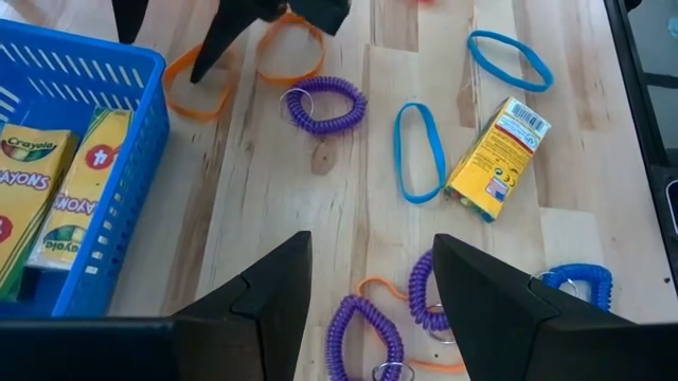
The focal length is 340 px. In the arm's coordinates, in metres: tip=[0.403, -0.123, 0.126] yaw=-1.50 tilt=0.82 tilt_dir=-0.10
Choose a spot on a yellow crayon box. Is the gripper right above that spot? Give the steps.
Yellow crayon box: at (498, 159)
Spot straight below the gripper: (328, 303)
Error right in the picture ≈ 0.112 m
Error up in the picture ≈ 0.093 m
Picture right, in the arm's axes = (cos(yaw), sin(yaw)) = (cos(-1.50), sin(-1.50)) = (0.071, -0.997)
Picture up, in the arm's axes = (-sin(yaw), cos(yaw)) = (0.997, 0.071)
Move = error right · picture right + error up · picture up = 0.112 · (0.071, -0.997) + 0.093 · (0.997, 0.071) = (0.101, -0.105) m
Goal = tip + move = (0.403, -0.123) + (0.101, -0.105) = (0.504, -0.228) m
Length of the move = √(0.101² + (-0.105)²) = 0.146 m
Lined up (within 0.02 m)? 0.146 ≥ 0.02, so no
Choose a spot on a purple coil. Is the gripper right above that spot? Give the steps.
Purple coil: at (366, 339)
Spot straight below the gripper: (328, 303)
Error right in the picture ≈ 0.023 m
Error up in the picture ≈ -0.019 m
Picture right, in the arm's axes = (cos(yaw), sin(yaw)) = (cos(-1.50), sin(-1.50)) = (0.071, -0.997)
Picture up, in the arm's axes = (-sin(yaw), cos(yaw)) = (0.997, 0.071)
Move = error right · picture right + error up · picture up = 0.023 · (0.071, -0.997) + (-0.019) · (0.997, 0.071) = (-0.017, -0.024) m
Goal = tip + move = (0.403, -0.123) + (-0.017, -0.024) = (0.386, -0.147) m
Length of the move = √((-0.017)² + (-0.024)²) = 0.029 m
Lined up (within 0.02 m)? 0.029 ≥ 0.02, so no
